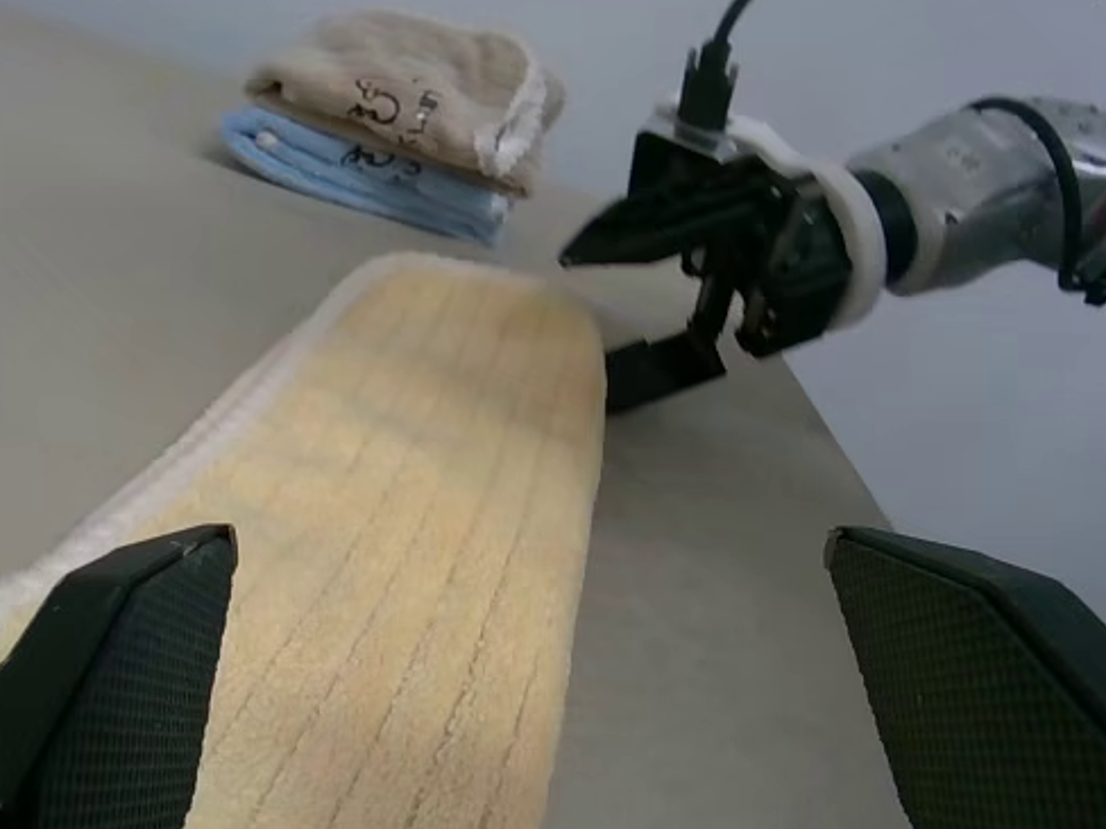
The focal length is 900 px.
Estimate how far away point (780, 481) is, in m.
0.336
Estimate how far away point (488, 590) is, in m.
0.222
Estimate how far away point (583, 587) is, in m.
0.242
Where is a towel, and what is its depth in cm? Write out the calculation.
Position in the image: (415, 87)
Opposite edges: (298, 44), (547, 128)
Size in the image = √((547 − 298)² + (128 − 44)²) = 263 px
True size ≈ 13.5 cm
Distance from the camera = focal length × true size ÷ size in the image = 900 × 13.5 ÷ 263 = 46.2 cm
